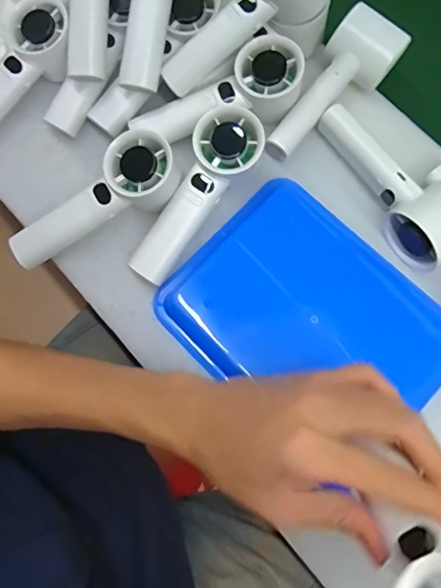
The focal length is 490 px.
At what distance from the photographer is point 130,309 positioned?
431mm

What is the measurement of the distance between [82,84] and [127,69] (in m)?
0.05

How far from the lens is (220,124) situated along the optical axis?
0.39 meters

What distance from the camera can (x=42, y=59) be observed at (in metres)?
0.40

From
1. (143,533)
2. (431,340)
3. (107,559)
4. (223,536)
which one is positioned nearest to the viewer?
(431,340)

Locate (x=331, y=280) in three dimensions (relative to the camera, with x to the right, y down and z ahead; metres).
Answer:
(0.088, -0.013, 0.400)

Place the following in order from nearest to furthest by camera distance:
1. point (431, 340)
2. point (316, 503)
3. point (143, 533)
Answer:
point (316, 503) → point (431, 340) → point (143, 533)

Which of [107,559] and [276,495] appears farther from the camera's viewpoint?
[107,559]

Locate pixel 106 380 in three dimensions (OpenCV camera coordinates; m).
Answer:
(-0.079, 0.057, 0.338)

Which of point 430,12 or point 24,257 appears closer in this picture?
point 24,257

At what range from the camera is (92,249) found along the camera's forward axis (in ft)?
1.37

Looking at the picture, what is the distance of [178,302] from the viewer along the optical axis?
1.301 feet

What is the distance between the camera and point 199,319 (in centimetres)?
38.9

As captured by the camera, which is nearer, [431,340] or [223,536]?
[431,340]

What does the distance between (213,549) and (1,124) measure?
1.605 ft

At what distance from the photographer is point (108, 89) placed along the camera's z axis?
413 mm

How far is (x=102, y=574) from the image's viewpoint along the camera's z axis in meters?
0.42

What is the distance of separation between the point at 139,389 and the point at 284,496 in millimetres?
110

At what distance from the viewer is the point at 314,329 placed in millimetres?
395

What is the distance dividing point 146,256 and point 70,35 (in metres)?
0.20

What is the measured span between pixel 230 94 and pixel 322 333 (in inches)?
8.51

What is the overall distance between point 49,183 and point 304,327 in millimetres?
265

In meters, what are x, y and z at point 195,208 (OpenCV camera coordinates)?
(-0.021, -0.072, 0.400)
